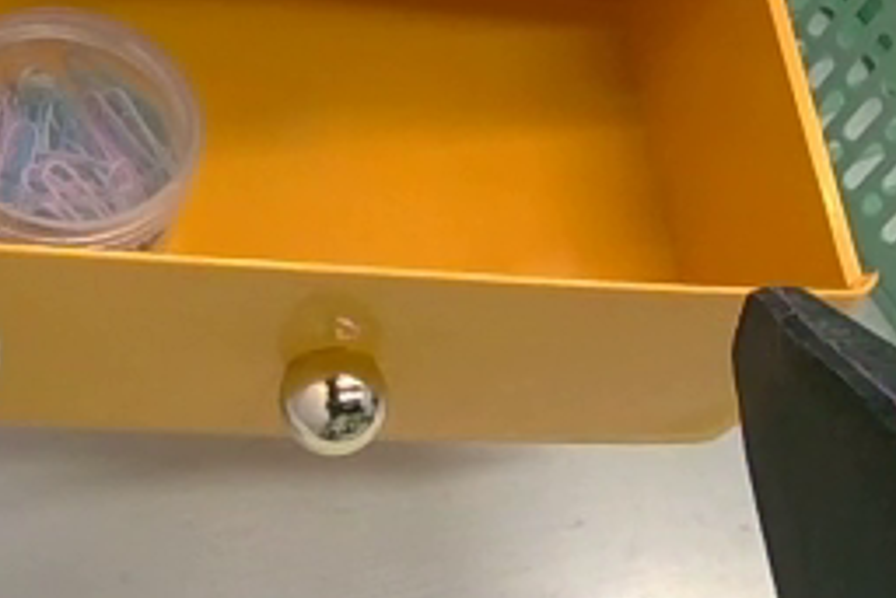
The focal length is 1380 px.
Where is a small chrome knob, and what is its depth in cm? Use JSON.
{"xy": [334, 389], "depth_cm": 28.3}
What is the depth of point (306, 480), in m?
0.42
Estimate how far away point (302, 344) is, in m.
0.29
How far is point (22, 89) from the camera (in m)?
0.31
